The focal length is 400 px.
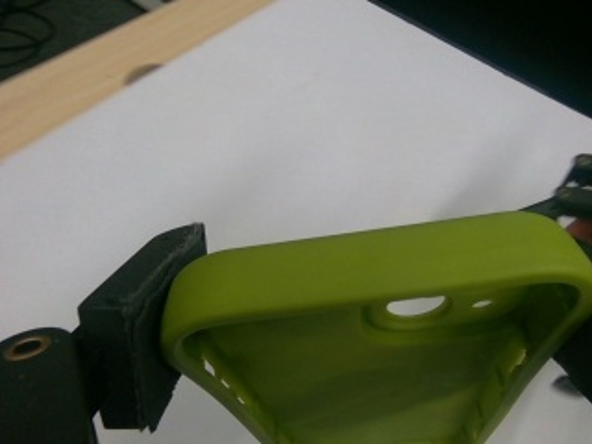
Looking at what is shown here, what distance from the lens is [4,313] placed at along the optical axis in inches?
9.85

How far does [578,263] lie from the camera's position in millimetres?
60

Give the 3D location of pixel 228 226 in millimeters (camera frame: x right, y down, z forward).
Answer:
(-48, 3, 292)

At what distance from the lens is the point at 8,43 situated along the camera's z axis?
1384 mm

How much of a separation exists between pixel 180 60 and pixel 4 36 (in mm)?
1409

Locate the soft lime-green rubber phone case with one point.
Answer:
(380, 315)

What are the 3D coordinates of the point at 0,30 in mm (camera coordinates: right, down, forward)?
(-980, -639, 1413)

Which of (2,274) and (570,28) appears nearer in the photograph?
(2,274)

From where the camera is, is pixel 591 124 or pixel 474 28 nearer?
pixel 591 124

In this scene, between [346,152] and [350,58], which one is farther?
[350,58]

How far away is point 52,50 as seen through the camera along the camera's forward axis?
4.533 feet

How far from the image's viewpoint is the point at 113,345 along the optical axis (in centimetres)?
6.8

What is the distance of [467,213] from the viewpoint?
317 mm

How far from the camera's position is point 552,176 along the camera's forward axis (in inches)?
13.64

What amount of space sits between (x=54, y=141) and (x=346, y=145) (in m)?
0.229

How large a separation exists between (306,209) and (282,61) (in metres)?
0.171

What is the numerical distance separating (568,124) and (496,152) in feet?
0.336

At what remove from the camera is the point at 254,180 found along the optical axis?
1.037 ft
